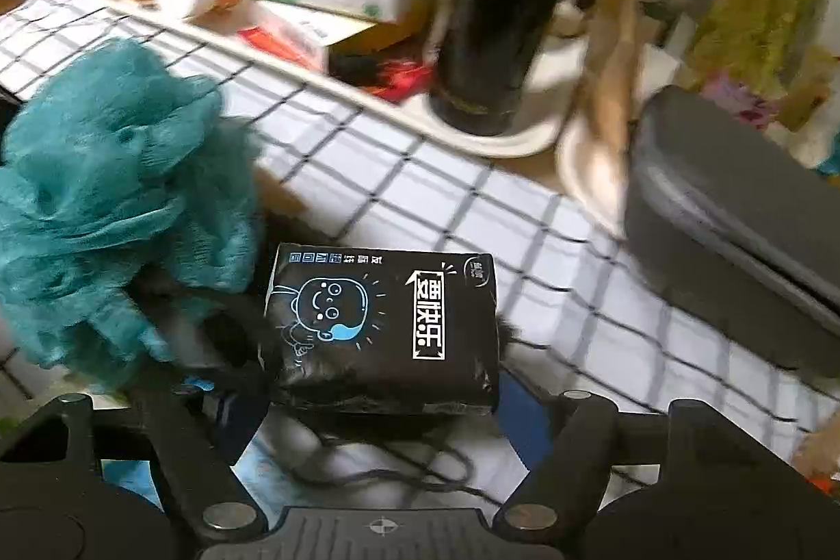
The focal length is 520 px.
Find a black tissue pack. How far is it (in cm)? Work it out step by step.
Position in the image: (383, 319)
Opposite edges: (272, 326), (498, 337)
Size in pixels = sqrt((498 - 272)^2 + (337 - 326)^2) = 226 px
Physical size: about 6.2 cm
Distance = focal length * physical size / size in pixels = 520 * 6.2 / 226 = 14.3 cm
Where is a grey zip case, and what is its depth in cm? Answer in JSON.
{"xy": [752, 237], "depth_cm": 21.0}
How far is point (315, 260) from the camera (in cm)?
15.1
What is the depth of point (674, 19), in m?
0.588
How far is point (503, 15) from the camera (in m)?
0.274
